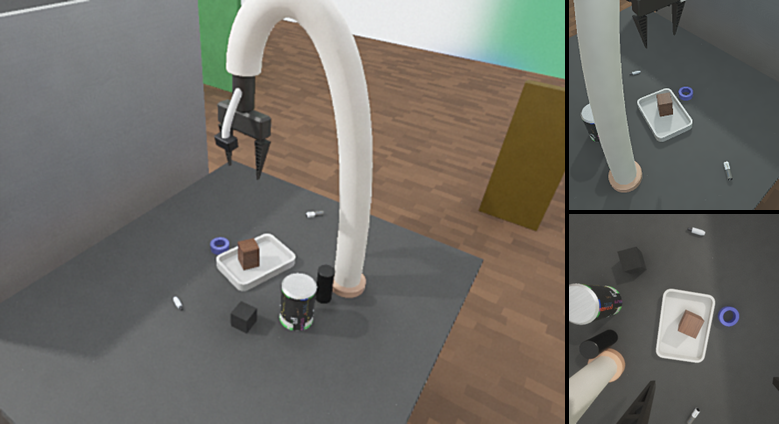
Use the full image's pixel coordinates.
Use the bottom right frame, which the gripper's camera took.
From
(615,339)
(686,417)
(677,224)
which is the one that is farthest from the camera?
(686,417)

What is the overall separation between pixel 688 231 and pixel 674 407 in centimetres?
47.2

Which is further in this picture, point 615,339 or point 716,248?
point 615,339

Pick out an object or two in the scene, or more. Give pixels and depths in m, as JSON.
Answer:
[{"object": "block", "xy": [690, 324], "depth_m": 0.311}, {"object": "tray", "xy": [671, 321], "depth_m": 0.376}, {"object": "can", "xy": [588, 302], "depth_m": 0.269}, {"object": "plug", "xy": [696, 231], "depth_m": 0.327}, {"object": "battery", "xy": [693, 416], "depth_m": 0.411}, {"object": "cylinder", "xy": [598, 344], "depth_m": 0.311}]

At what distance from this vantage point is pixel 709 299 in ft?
1.178

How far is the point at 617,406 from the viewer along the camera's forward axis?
0.434 metres

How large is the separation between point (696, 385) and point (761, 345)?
0.691 ft

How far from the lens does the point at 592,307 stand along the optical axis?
270 millimetres

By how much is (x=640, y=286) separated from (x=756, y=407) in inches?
18.55

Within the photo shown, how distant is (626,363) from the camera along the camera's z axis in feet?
1.338

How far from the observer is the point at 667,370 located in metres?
0.404

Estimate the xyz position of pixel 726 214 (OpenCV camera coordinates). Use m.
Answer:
(0.120, -0.240, 0.325)

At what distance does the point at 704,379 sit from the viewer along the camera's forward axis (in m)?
0.403

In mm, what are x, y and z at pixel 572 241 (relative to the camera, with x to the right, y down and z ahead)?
(-237, -181, 359)

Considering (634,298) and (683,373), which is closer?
(634,298)

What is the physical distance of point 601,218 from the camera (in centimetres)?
34.5

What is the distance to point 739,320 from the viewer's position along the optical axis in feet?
1.203

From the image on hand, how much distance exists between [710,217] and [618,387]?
49.7cm
